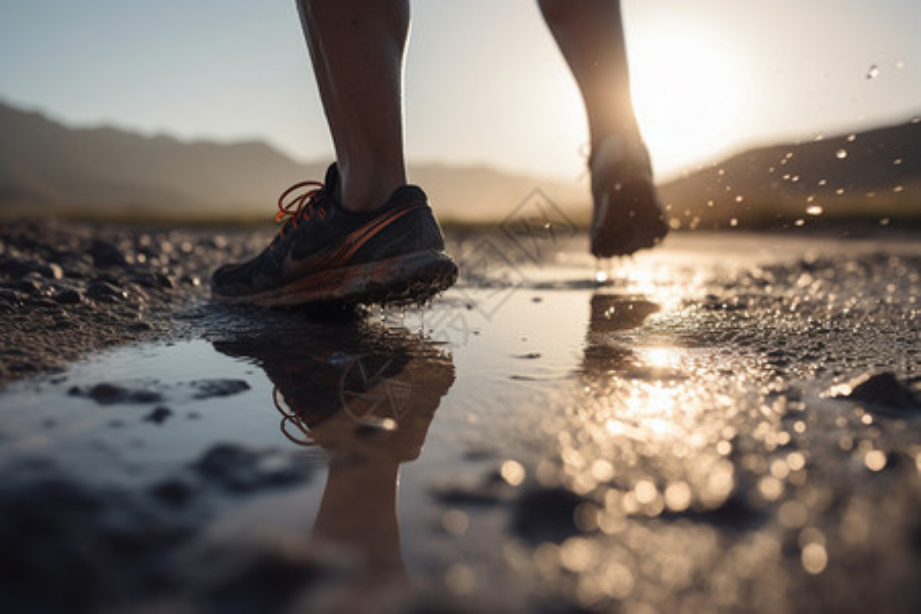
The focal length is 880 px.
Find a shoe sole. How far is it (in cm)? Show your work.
Position in the image: (363, 283)
Edges: (215, 299), (455, 271)
Span in the image = sqrt((455 - 215)^2 + (299 - 271)^2) = 242 px
Physical span ≈ 28.8 cm
Depth = focal length * physical span / span in the image = 880 * 28.8 / 242 = 104.7 cm
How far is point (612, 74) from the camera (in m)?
1.427
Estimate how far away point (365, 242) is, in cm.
106.4
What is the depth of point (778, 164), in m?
1.420
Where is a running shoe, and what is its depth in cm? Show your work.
Position in the image: (342, 252)
Edges: (215, 271), (443, 240)
Span in the image = sqrt((443 - 215)^2 + (271 - 240)^2) = 230 px
Physical span ≈ 28.3 cm
Depth = focal length * physical span / span in the image = 880 * 28.3 / 230 = 108.3 cm
